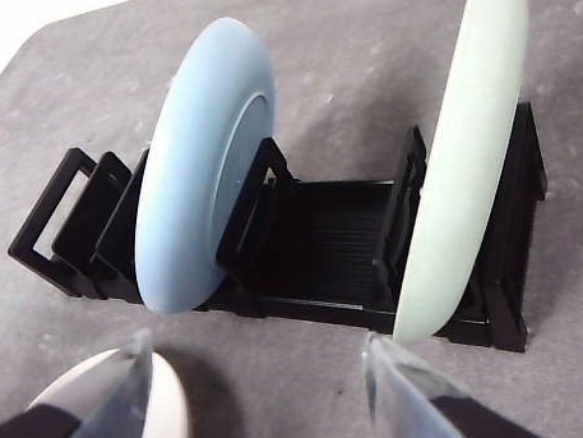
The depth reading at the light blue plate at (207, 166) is 12 inches.
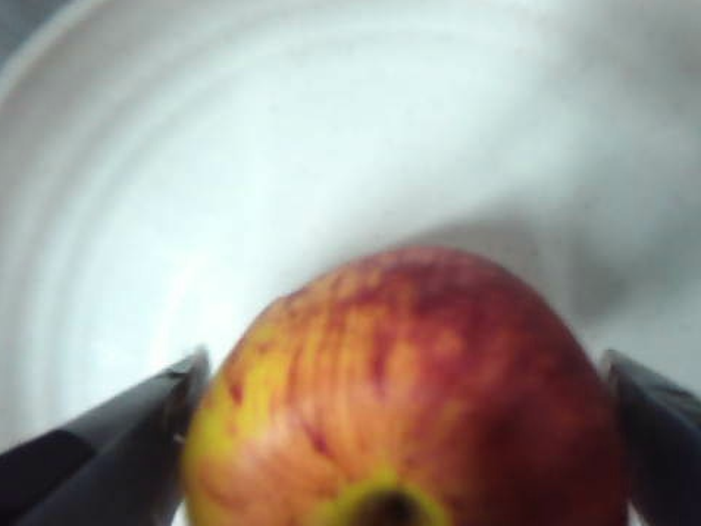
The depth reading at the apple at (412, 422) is 3 inches.
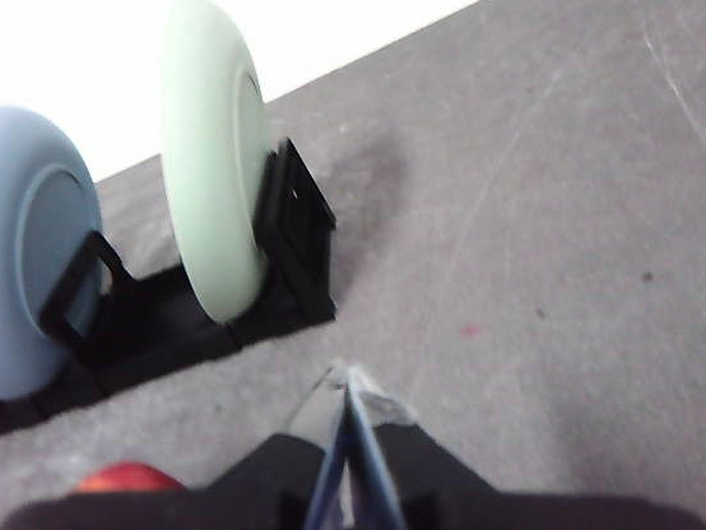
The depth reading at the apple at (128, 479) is 10 inches.
